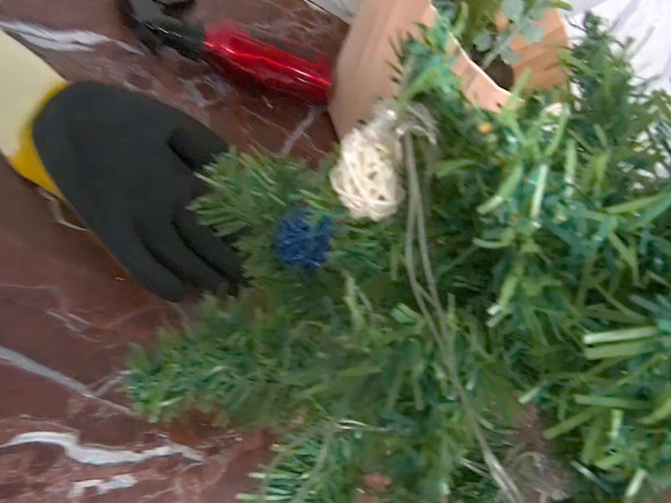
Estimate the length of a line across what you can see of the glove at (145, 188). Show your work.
Physical size ≈ 12.3 cm
Edges: (94, 233), (211, 132)
Apparent size = √((211 - 94)² + (233 - 132)²) = 155 px
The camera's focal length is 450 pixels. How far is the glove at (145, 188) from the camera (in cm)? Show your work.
Depth = focal length × physical size / apparent size = 450 × 12.3 / 155 = 35.7 cm
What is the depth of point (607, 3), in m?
0.568
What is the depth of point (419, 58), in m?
0.135
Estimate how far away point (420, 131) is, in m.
0.142
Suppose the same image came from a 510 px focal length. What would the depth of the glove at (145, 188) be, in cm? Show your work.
Depth = focal length × physical size / apparent size = 510 × 12.3 / 155 = 40.5 cm
